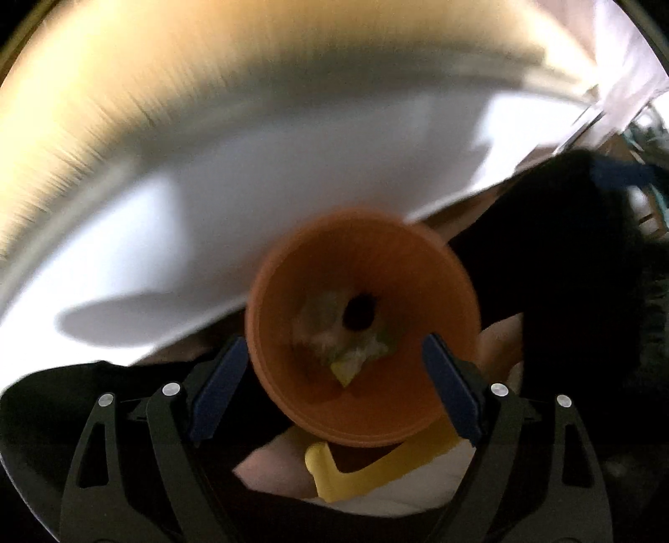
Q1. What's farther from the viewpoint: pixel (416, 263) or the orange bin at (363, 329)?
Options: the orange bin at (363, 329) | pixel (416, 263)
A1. the orange bin at (363, 329)

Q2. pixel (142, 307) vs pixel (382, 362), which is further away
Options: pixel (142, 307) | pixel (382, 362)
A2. pixel (382, 362)

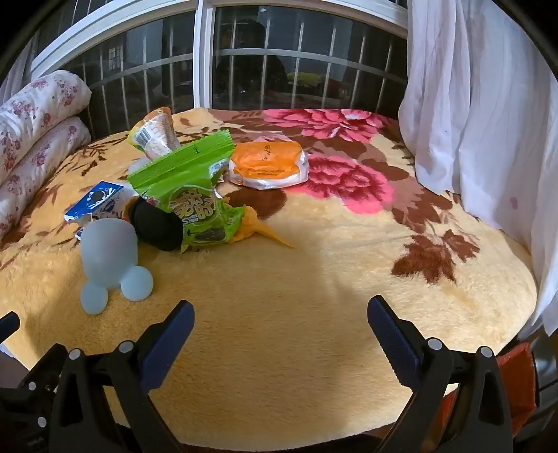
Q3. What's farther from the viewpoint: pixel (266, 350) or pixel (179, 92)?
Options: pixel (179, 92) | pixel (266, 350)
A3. pixel (179, 92)

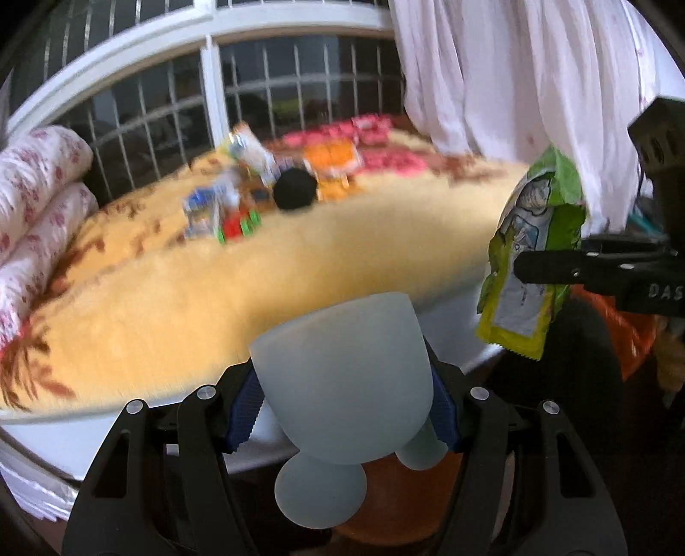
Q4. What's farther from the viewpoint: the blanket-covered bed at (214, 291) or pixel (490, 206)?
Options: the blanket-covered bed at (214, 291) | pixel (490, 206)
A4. pixel (490, 206)

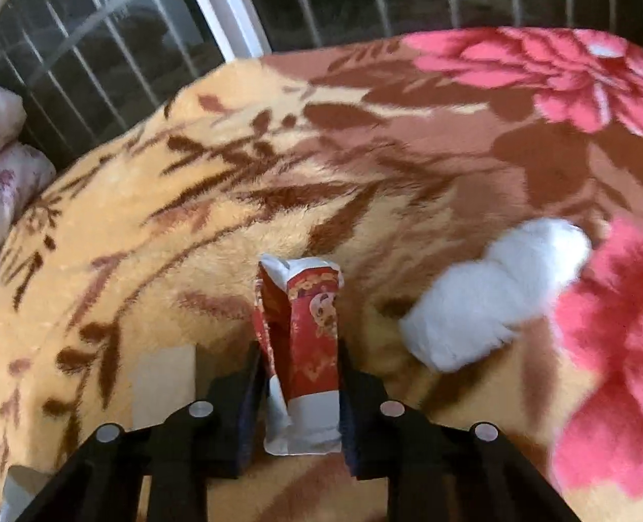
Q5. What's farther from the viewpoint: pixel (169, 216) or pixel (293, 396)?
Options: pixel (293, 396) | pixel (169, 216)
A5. pixel (169, 216)

